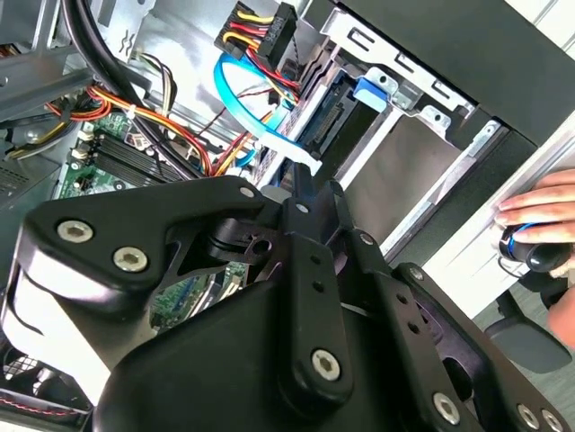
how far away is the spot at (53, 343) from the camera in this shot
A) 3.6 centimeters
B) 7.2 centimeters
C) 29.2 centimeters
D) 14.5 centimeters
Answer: B) 7.2 centimeters
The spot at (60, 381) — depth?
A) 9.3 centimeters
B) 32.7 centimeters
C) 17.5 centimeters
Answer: B) 32.7 centimeters
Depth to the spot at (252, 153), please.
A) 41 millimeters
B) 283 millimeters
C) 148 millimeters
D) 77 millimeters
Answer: B) 283 millimeters
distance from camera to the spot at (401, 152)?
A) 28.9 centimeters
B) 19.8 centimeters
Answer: A) 28.9 centimeters
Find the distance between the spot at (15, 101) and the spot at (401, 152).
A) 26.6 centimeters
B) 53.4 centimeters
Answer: A) 26.6 centimeters
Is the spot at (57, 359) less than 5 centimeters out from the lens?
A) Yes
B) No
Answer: B) No
